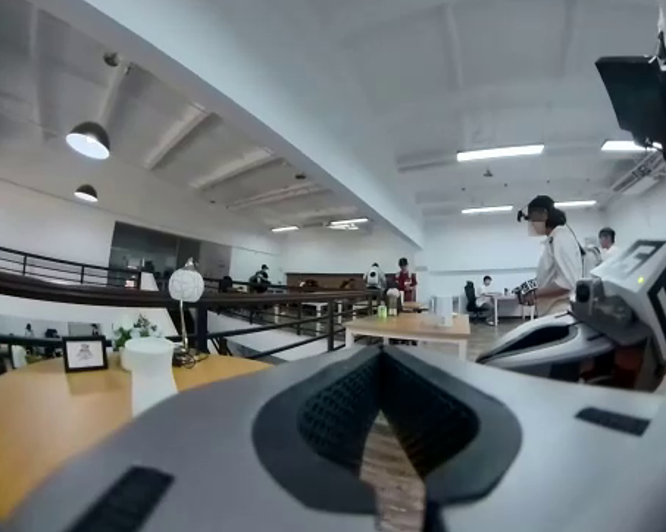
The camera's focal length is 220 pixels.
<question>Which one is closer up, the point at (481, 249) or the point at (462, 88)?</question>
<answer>point at (462, 88)</answer>
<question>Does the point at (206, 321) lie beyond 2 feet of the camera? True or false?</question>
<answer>true</answer>
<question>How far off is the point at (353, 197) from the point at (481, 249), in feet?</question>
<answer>14.5</answer>
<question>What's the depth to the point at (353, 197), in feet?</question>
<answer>8.3</answer>
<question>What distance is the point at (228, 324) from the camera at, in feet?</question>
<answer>14.3</answer>
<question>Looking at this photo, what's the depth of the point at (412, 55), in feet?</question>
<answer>5.7</answer>
